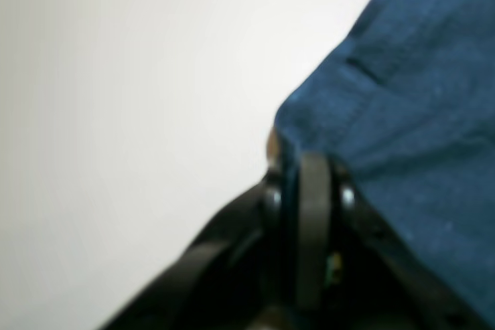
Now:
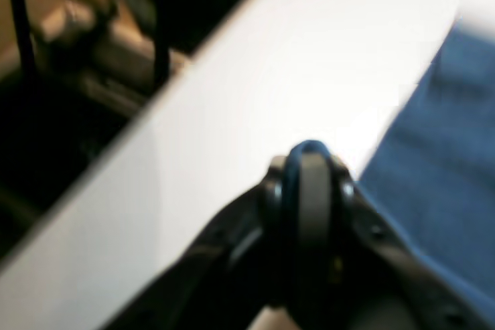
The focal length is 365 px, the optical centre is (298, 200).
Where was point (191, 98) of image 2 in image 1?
out of view
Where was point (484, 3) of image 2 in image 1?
out of view
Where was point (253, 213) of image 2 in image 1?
on the gripper
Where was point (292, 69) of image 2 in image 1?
out of view
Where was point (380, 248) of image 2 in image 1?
on the gripper
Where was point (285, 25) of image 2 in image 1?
out of view
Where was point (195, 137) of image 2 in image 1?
out of view
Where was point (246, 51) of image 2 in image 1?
out of view
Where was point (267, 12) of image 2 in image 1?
out of view
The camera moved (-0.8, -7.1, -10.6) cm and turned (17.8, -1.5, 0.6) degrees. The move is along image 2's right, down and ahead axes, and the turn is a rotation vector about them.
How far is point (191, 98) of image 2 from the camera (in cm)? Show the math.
In image 1: out of view, so can't triangulate
Depth by eye ~ 33.6 cm
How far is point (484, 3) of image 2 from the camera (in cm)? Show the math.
In image 1: out of view, so can't triangulate
Depth by eye ~ 35.8 cm
